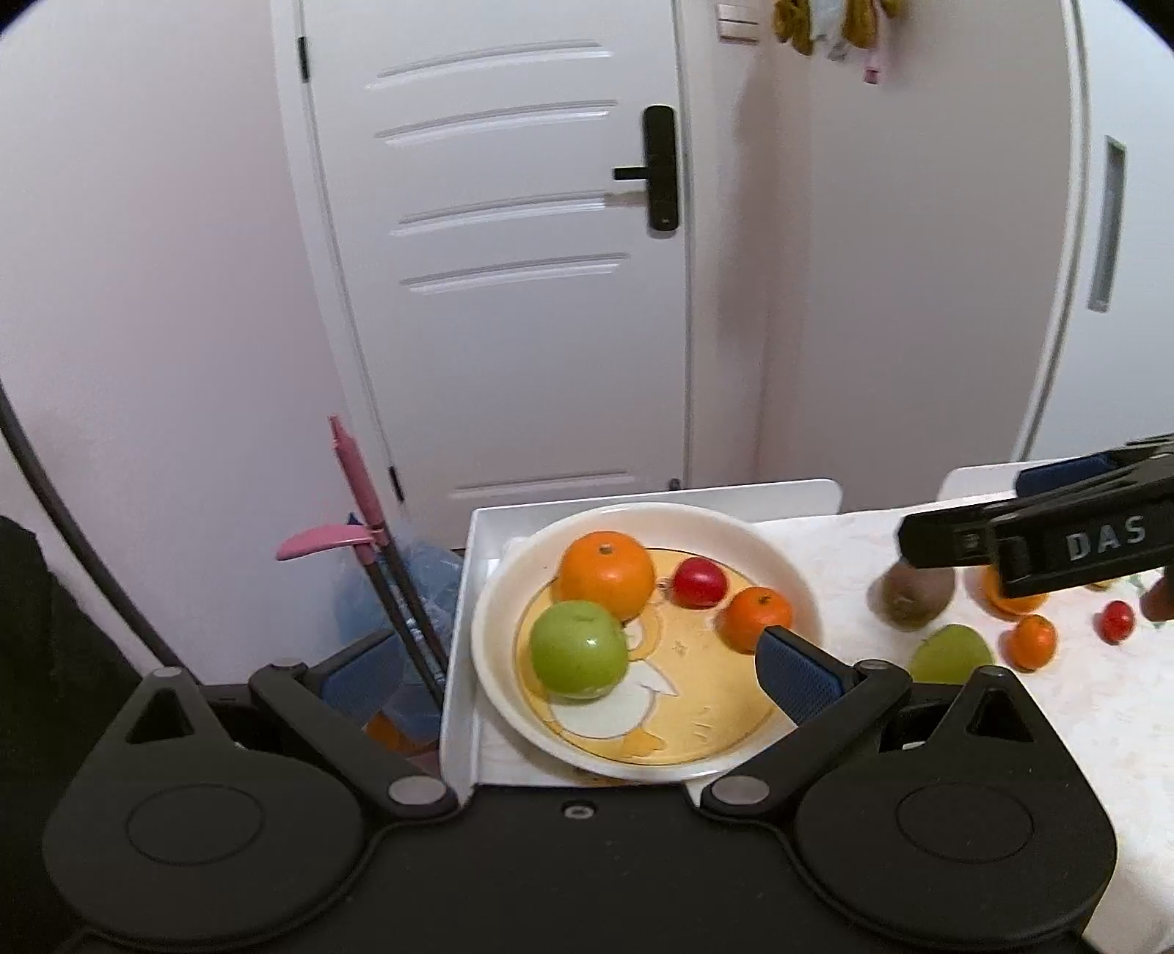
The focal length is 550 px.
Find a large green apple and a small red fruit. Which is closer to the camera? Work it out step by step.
Large green apple: at (577, 641), depth: about 26.4 cm
Small red fruit: at (698, 584), depth: about 32.6 cm
Compare the depths: 26.4 < 32.6
Closer to the camera: large green apple
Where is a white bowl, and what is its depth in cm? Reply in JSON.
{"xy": [711, 534], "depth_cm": 36.5}
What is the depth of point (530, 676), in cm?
30.1
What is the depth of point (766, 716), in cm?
26.6
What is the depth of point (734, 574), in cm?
35.4
